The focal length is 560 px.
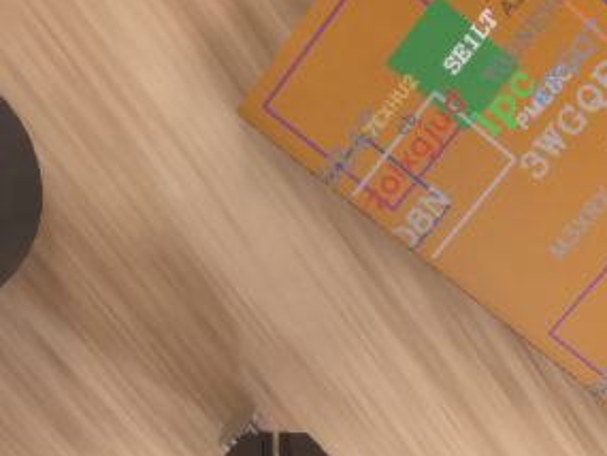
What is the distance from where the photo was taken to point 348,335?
13.3cm

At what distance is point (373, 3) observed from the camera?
93 mm

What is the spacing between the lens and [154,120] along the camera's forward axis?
0.121 metres

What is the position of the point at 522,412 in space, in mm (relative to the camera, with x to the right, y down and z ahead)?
(54, 46, 141)

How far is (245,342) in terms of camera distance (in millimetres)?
131

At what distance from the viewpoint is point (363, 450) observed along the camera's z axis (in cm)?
13.8

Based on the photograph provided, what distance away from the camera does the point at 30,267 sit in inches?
4.87

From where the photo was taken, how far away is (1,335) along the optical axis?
0.412 feet

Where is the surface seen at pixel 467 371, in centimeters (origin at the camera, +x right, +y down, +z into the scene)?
(3.9, 3.5, 13.7)

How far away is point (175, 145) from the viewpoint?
0.122 m

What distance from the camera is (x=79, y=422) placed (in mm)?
131
